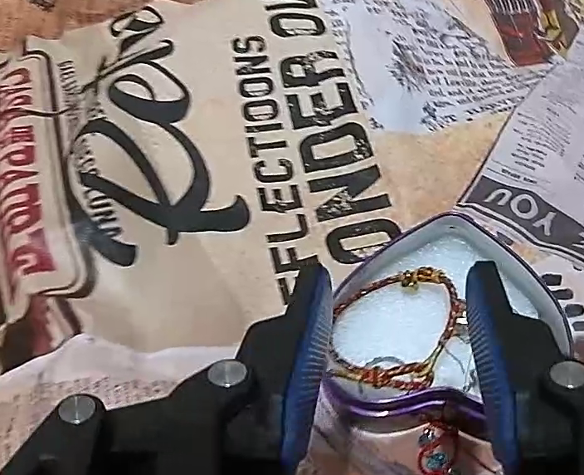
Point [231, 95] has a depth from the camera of 30.9 centimetres.
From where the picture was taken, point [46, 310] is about 21.0 centimetres away.
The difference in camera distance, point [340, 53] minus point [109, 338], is 12.2 centimetres.
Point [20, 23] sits 42.5 centimetres from the camera.
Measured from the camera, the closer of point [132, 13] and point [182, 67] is point [182, 67].
